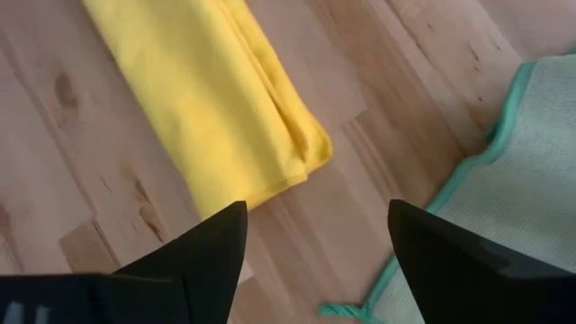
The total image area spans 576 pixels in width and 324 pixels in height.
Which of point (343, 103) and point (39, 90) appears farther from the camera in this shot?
point (39, 90)

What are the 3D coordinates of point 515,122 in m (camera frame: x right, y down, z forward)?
(0.111, -0.020, 0.144)

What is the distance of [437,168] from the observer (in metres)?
0.19

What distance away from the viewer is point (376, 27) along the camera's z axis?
0.647 feet

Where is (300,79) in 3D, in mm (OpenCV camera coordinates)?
(5, -59, 205)

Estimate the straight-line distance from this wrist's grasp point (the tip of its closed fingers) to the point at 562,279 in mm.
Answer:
71

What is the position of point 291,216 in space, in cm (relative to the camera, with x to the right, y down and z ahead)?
(-0.1, 3.7, 20.3)

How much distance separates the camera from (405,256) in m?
0.09

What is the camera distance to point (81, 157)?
9.13 inches

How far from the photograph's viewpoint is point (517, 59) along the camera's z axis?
0.18 m

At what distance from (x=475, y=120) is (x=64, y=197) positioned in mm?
311

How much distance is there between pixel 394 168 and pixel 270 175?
0.08 meters

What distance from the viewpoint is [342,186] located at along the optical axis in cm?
19.8

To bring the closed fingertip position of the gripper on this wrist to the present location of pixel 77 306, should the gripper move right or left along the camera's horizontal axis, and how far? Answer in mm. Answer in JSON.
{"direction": "left", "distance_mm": 37}

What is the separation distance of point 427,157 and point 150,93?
0.627 ft

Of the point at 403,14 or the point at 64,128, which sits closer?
the point at 403,14

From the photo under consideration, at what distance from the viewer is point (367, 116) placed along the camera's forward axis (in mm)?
196

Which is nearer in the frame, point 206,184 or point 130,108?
point 206,184

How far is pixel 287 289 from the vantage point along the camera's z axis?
0.660 feet

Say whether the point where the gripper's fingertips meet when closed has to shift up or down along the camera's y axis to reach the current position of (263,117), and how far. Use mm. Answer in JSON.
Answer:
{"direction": "up", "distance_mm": 47}

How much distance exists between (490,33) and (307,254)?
18.7cm

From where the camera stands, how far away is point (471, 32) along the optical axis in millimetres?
187

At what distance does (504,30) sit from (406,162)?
0.10m

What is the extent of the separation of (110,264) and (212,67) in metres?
0.17

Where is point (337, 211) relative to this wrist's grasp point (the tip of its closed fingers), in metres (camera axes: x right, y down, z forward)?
(0.020, 0.015, 0.088)
